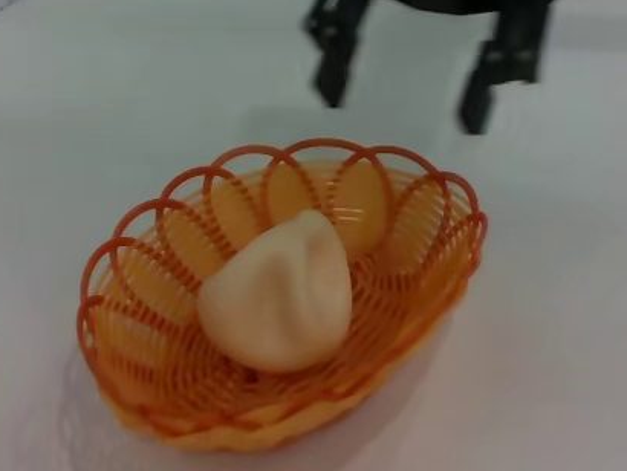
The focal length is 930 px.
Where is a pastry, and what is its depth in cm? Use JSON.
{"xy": [279, 291], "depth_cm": 32.7}
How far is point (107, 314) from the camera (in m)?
0.329
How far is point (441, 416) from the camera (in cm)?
33.5
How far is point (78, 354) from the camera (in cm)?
36.4
